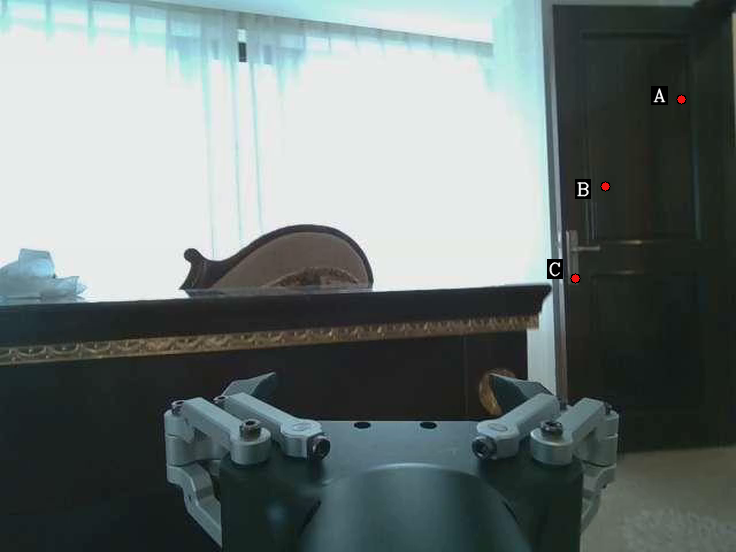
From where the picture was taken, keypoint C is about 5.9 feet away.
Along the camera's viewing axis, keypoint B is 5.8 feet out.
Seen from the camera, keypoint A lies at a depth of 5.9 feet.
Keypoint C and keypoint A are 2.8 feet apart.
